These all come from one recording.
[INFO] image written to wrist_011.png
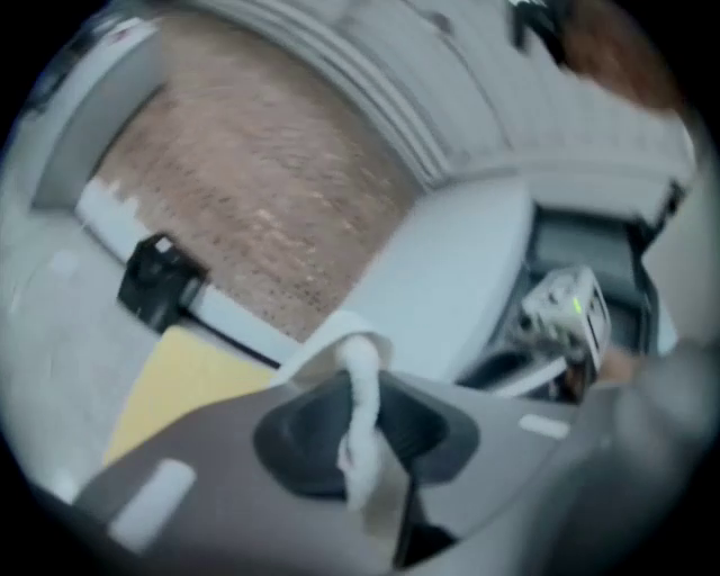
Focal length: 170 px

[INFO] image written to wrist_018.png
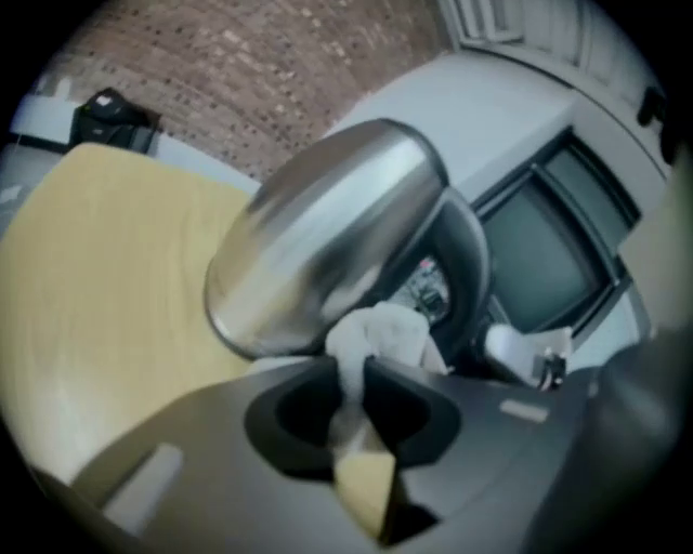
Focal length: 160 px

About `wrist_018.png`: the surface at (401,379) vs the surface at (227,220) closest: The surface at (401,379).
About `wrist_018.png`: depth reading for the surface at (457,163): 56.2 centimetres.
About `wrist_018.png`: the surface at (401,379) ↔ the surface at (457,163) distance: 87.6 centimetres.
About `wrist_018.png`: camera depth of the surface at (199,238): 17.2 centimetres.
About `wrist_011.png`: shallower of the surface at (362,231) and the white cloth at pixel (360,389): The white cloth at pixel (360,389).
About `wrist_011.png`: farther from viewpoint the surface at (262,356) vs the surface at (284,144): The surface at (262,356).
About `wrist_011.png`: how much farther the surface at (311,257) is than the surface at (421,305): 40.5 centimetres.
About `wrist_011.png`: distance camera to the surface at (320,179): 129.2 centimetres.
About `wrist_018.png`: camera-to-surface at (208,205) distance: 20.9 centimetres.
